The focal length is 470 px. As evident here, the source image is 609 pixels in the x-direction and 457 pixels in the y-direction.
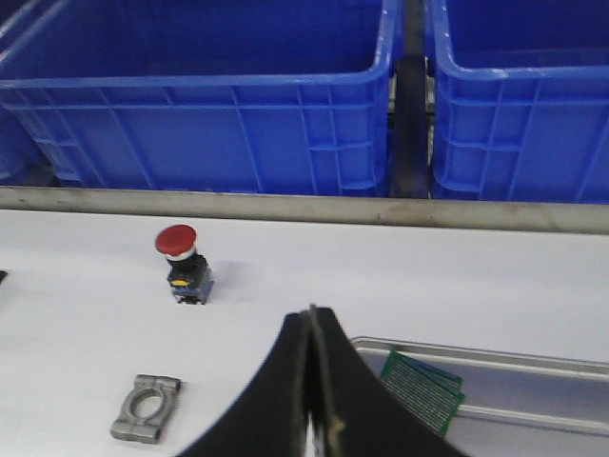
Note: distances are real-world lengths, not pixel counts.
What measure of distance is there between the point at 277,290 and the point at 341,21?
431mm

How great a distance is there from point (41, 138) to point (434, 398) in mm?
499

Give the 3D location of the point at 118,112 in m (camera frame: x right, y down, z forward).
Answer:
(-0.192, -0.110, 0.493)

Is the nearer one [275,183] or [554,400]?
[554,400]

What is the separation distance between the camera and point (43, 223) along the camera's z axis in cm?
60.3

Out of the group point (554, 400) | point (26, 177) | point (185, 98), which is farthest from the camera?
point (26, 177)

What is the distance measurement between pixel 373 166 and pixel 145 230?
28.3cm

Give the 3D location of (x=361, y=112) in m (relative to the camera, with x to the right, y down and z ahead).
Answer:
(0.056, -0.099, 0.443)

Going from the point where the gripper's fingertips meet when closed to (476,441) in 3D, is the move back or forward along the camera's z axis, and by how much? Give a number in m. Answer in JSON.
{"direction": "forward", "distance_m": 0.222}

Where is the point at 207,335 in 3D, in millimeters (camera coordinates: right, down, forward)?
(-87, 110, 437)

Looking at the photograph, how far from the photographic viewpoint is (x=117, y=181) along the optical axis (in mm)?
581

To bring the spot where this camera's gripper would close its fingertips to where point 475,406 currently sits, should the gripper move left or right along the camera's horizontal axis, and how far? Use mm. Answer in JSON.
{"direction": "right", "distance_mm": 128}

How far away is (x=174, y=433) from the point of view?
0.368 m

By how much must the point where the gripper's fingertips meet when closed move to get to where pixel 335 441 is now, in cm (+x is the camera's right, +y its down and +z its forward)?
(0.2, -0.1, -5.1)

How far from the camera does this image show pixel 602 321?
1.333 feet

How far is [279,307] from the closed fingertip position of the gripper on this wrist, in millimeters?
344

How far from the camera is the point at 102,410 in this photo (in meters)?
0.390

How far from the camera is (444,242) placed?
50.0 cm

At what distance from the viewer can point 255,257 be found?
0.513 metres

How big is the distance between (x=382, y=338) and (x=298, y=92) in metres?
0.232

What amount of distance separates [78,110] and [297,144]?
0.770ft

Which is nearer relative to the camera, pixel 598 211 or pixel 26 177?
pixel 598 211

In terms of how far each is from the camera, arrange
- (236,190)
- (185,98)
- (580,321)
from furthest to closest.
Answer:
(236,190) → (185,98) → (580,321)

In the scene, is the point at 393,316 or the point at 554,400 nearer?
the point at 554,400

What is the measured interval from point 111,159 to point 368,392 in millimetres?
537

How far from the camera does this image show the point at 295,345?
0.094m

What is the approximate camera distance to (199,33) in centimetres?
73.9
